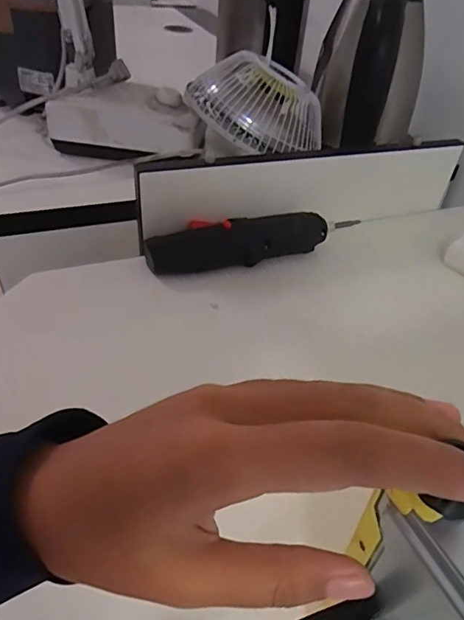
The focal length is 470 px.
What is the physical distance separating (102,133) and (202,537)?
0.609 metres

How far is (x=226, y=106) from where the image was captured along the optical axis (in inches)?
23.56

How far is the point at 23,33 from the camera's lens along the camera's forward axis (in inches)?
27.34

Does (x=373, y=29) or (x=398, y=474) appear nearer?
(x=398, y=474)

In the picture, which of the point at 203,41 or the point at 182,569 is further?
the point at 203,41

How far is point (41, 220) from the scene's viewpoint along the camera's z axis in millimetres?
559

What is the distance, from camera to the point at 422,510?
0.125 metres

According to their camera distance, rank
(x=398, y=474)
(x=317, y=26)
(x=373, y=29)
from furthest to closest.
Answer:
(x=317, y=26), (x=373, y=29), (x=398, y=474)

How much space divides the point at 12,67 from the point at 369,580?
2.716 ft

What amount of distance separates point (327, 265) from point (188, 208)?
0.159 m

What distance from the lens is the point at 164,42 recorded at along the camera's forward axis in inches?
54.53

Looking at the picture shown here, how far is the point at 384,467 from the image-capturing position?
110mm

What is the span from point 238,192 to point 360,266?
6.01 inches

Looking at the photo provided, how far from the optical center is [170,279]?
0.478m

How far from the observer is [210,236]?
0.493 m

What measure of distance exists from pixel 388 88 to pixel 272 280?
0.330m

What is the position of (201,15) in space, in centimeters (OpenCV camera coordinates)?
(-9.4, -93.1, 158.5)

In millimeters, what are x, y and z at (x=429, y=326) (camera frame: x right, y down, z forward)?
(199, 17, 469)

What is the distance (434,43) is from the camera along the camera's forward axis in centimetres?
95.8

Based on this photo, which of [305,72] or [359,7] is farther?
[305,72]

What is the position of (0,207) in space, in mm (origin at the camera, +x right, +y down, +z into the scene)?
(-271, -119, 577)

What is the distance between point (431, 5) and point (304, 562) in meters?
1.054

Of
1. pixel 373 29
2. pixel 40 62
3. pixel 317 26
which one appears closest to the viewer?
pixel 373 29
